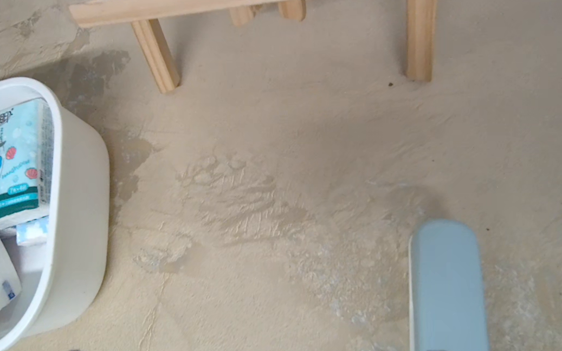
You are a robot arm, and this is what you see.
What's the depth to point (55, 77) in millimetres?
319 mm.

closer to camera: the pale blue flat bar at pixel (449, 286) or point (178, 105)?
The pale blue flat bar at pixel (449, 286).

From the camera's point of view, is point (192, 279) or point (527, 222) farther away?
Point (192, 279).

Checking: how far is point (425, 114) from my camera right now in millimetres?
235 mm.

